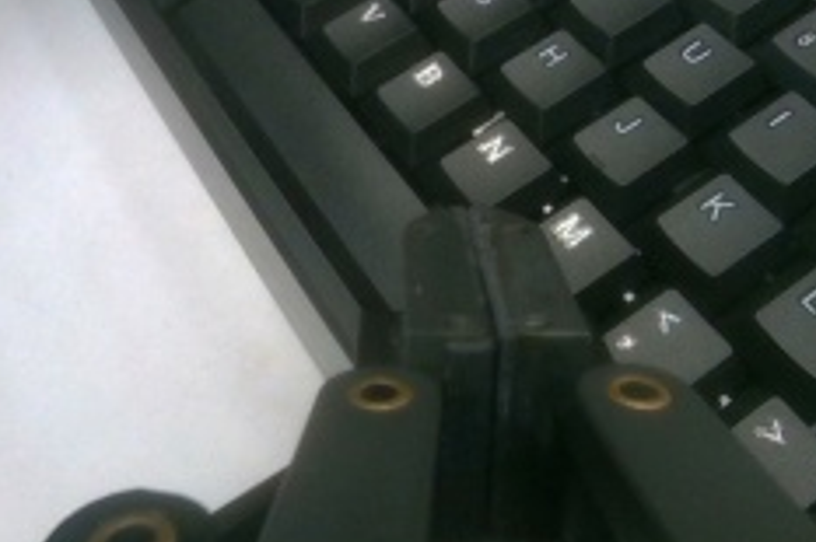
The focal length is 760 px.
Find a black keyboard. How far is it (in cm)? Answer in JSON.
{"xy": [541, 8], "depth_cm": 13.9}
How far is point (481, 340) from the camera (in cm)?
7.4
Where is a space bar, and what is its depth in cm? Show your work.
Position in the image: (351, 194)
Edge pixels: (271, 170), (348, 115)
Size in the image = sqrt((348 - 271)^2 + (170 - 115)^2) = 95 px
Real size: about 1.6 cm
Distance = focal length * real size / size in the image = 760 * 1.6 / 95 = 12.8 cm
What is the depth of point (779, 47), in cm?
12.3
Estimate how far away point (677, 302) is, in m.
0.105
